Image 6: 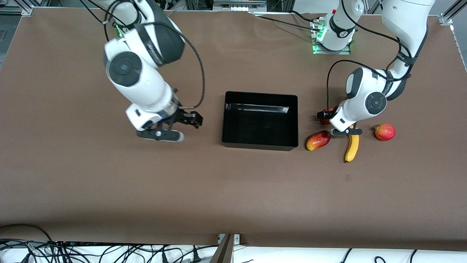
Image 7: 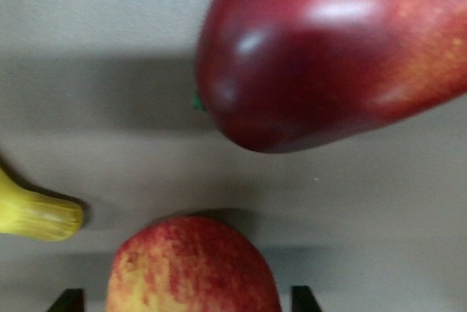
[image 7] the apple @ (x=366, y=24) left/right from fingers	Right: 4.5 cm.
